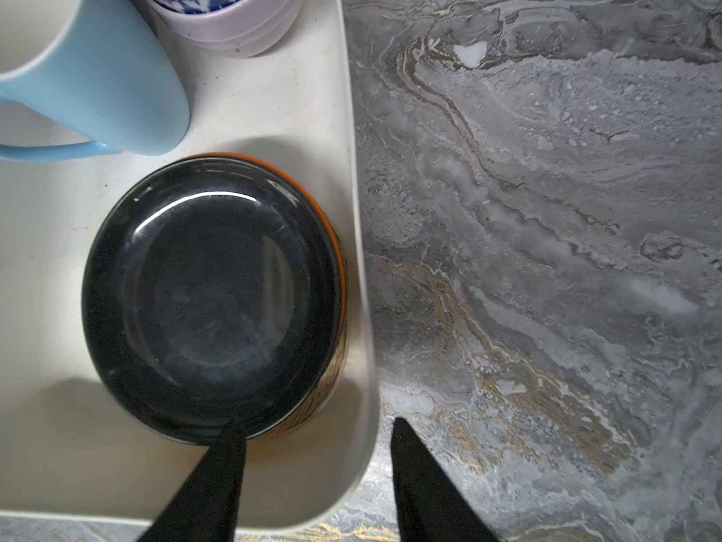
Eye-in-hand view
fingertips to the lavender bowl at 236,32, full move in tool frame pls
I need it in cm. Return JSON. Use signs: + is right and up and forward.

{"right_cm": -4.3, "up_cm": 11.9, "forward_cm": 14.8}

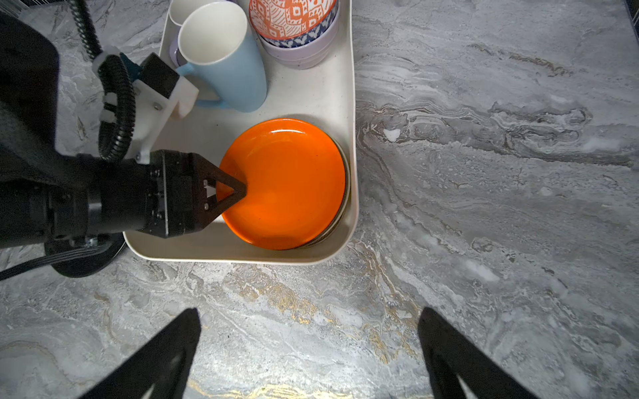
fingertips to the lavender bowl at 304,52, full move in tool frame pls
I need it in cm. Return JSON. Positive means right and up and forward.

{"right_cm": -0.1, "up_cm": 11.0, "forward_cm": 27.0}

